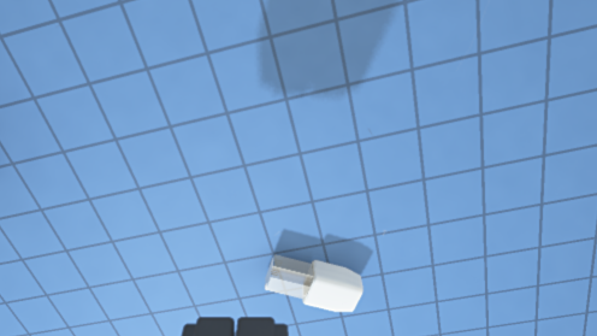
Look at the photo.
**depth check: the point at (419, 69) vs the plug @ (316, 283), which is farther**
plug @ (316, 283)

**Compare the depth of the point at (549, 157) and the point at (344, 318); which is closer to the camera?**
point at (549, 157)

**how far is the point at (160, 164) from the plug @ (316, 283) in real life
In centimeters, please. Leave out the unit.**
6.8

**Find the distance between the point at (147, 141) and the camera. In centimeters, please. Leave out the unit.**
14.3

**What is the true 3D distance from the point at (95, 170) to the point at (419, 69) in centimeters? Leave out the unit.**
10.9

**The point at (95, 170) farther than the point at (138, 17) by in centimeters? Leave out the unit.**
2.2

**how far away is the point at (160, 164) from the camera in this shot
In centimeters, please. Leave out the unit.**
14.6

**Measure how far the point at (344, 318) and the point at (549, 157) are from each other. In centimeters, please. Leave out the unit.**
9.5

